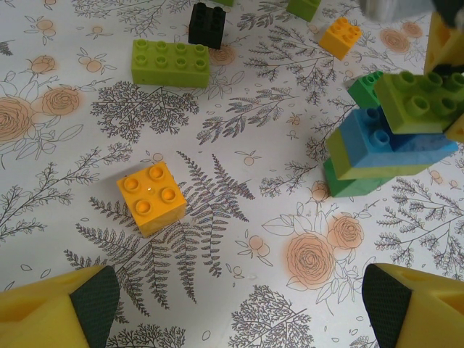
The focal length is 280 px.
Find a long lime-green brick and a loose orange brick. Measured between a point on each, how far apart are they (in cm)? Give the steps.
Long lime-green brick: pixel (171, 64), depth: about 23.5 cm
Loose orange brick: pixel (151, 198), depth: about 16.9 cm
Difference in the image plane: about 10.7 cm
Depth difference = 23.5 - 16.9 = 6.6 cm
Total distance = sqrt(difference in the image plane^2 + depth difference^2) = sqrt(10.7^2 + 6.6^2) = 12.6 cm
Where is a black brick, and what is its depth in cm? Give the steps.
Pixel: (206, 25)
Edges: (190, 22), (223, 29)
Apparent size = sqrt((223 - 190)^2 + (29 - 22)^2) = 34 px
Actual size: about 3.1 cm
Distance from the camera = focal length * actual size / apparent size = 280 * 3.1 / 34 = 25.5 cm
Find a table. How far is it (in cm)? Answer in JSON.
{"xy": [59, 167], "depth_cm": 20.3}
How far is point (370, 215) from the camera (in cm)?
23.9
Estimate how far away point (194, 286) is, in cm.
19.1
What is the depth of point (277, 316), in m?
0.194
